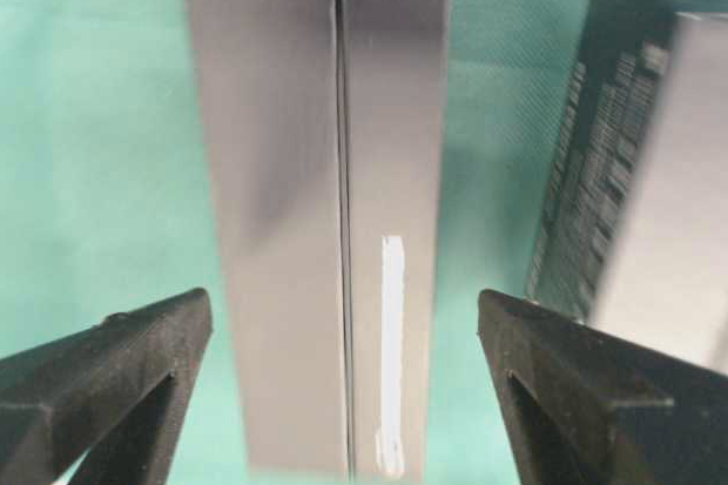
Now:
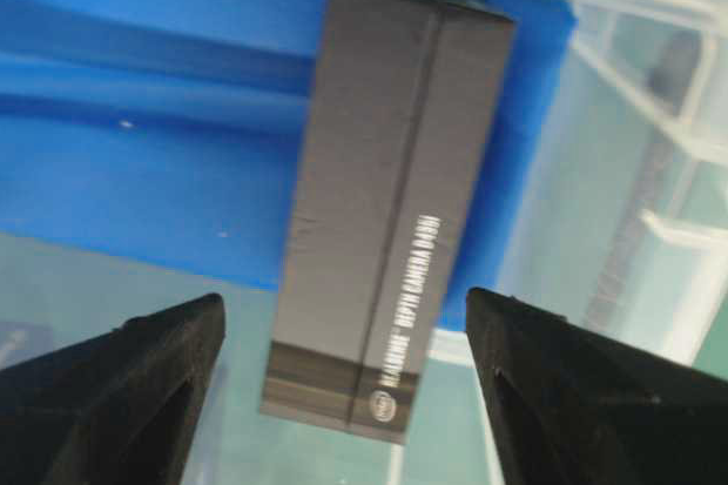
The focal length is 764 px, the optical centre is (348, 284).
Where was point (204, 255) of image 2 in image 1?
out of view
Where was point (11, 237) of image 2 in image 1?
out of view
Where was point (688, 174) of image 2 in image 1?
out of view
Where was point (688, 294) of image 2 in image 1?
out of view
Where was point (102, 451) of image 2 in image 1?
on the gripper
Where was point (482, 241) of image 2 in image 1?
out of view
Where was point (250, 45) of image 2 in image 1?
out of view
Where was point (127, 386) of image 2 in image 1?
on the gripper
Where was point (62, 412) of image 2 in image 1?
on the gripper
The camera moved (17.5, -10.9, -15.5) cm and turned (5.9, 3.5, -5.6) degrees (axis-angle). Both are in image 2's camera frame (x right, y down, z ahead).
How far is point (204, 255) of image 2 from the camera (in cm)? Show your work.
Same point in image 1: out of view, so can't triangulate
Estimated depth ≈ 34.4 cm
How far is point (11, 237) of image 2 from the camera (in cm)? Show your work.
Same point in image 1: out of view, so can't triangulate
Estimated depth ≈ 37.0 cm
